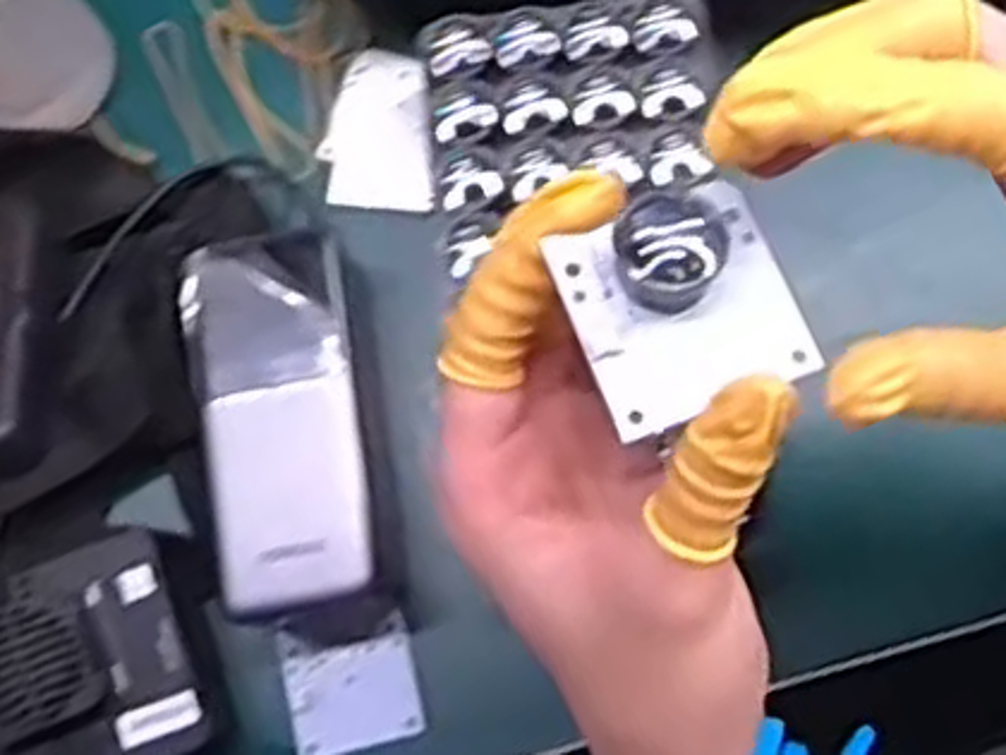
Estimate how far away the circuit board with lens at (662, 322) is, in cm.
29.2
